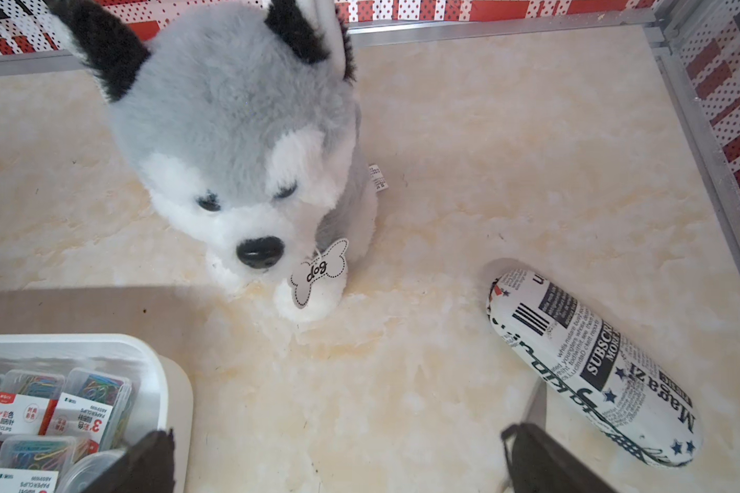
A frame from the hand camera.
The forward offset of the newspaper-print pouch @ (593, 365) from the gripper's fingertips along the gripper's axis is 132 mm.
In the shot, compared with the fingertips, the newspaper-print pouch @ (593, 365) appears higher.
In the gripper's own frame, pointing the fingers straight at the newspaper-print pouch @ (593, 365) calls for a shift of 181 mm right and 91 mm down.
